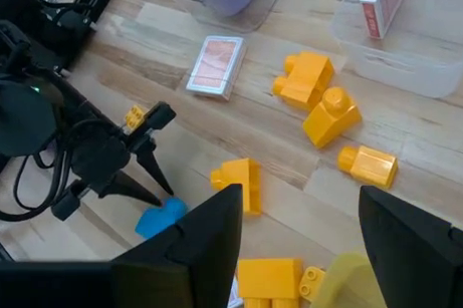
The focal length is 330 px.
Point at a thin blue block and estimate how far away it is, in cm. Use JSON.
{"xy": [158, 219], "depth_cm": 40.8}
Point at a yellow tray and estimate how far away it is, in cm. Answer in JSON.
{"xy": [350, 300], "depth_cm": 32.7}
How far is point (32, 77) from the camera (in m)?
0.32
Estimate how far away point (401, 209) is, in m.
0.09
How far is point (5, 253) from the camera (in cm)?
54.3
